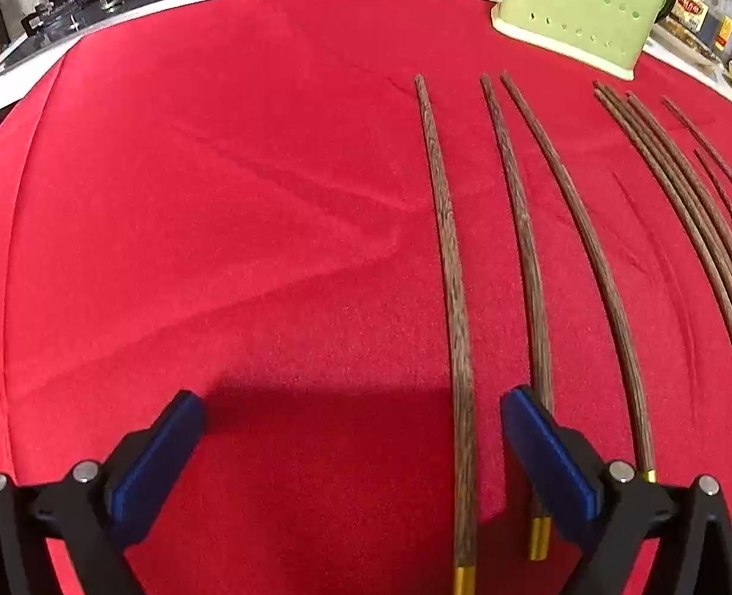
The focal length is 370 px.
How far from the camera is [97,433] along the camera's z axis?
106mm

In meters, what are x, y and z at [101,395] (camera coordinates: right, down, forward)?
(-0.102, 0.038, 0.112)

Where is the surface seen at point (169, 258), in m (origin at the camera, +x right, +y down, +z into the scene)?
(-0.082, -0.016, 0.138)

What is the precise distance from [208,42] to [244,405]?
27.9 cm

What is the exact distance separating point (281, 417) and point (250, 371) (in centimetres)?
1.9

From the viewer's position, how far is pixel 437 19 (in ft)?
0.79

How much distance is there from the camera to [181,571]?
3.43 inches

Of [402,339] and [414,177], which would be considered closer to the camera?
[402,339]

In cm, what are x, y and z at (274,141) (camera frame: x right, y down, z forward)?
(-4.5, -7.7, 16.7)

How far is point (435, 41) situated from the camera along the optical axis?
0.22 m

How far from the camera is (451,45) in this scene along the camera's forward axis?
0.717 ft

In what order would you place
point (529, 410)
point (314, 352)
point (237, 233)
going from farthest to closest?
point (237, 233)
point (314, 352)
point (529, 410)

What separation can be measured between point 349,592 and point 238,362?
0.09m

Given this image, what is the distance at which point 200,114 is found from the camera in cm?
18.0

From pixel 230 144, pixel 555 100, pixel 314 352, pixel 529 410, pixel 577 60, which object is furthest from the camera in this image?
pixel 577 60

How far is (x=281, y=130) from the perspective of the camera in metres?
0.17

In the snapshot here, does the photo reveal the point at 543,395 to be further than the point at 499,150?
No

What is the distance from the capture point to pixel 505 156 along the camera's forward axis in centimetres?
16.1

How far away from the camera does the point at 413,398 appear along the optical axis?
117 millimetres

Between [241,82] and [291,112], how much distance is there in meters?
0.06

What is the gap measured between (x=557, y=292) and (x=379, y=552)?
0.377 ft

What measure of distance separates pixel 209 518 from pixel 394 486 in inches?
2.42

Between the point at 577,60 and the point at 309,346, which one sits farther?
the point at 577,60
